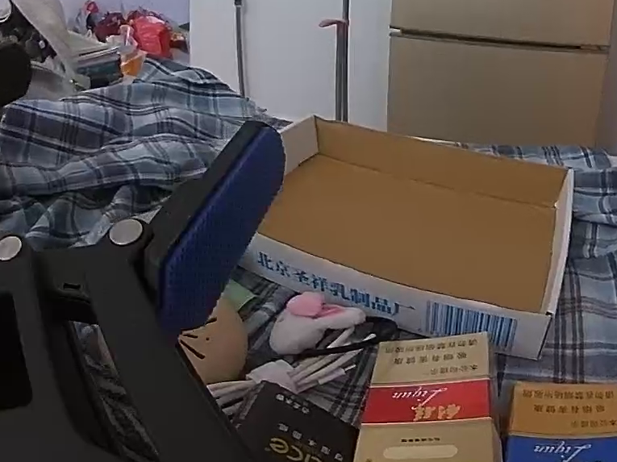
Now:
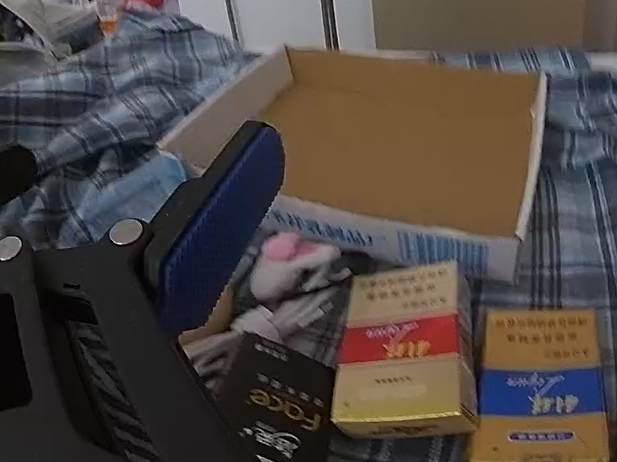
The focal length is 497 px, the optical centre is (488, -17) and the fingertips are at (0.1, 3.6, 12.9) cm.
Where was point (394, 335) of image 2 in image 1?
[422, 398]
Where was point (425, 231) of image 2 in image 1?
[453, 302]
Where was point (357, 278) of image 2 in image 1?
[383, 343]
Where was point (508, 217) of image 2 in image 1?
[534, 296]
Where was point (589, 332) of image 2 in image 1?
[616, 405]
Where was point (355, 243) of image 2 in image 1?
[381, 311]
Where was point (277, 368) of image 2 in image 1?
[298, 419]
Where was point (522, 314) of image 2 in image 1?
[549, 386]
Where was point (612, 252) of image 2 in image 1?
out of view
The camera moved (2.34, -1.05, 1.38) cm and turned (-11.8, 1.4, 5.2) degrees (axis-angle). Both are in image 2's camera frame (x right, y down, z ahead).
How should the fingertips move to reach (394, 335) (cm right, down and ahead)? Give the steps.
In image 1: (422, 398)
Lens distortion: too large to triangulate
Depth by eye ~ 17.5 cm
Right of the camera ~ -4.1 cm
Down from the camera ~ 15.5 cm
Offset = (right, down, depth) - fingertips = (-4.1, 15.5, 17.5) - (0.1, 3.6, 12.9) = (-4.2, 11.9, 4.6) cm
Between the fingers? no
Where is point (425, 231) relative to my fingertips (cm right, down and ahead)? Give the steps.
In image 1: (453, 302)
Lens distortion: too large to triangulate
Depth by eye ~ 23.4 cm
Right of the camera ~ -3.3 cm
Down from the camera ~ 12.9 cm
Offset = (right, down, depth) - fingertips = (-3.3, 12.9, 23.4) - (0.1, 3.6, 12.9) = (-3.4, 9.3, 10.5) cm
Between the fingers? no
